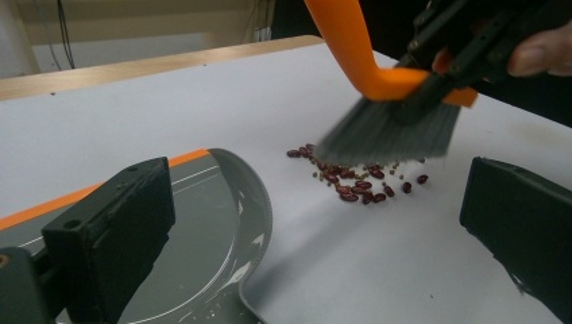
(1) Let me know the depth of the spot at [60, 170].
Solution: 24.1 centimeters or so.
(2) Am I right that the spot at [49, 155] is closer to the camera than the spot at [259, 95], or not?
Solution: yep
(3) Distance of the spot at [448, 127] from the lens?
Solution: It's 24.9 centimeters away.
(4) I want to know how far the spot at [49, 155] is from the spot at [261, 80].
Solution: 28.0 centimeters
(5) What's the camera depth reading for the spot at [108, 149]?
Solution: 27.1 centimeters.
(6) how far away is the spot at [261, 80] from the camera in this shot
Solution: It's 44.3 centimeters away.
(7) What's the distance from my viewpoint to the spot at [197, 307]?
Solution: About 17.2 centimeters.
